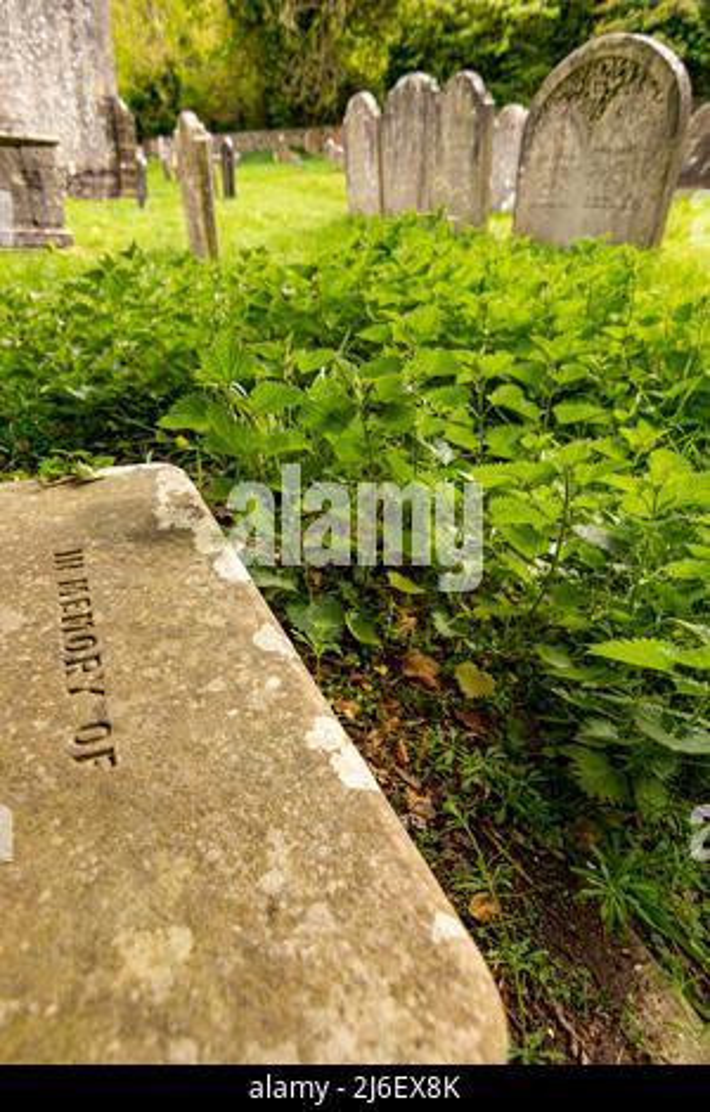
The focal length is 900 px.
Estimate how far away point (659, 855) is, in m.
1.451
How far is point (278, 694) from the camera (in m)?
1.371
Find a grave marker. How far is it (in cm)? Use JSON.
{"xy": [604, 145], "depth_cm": 452.8}
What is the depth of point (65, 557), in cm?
159.7
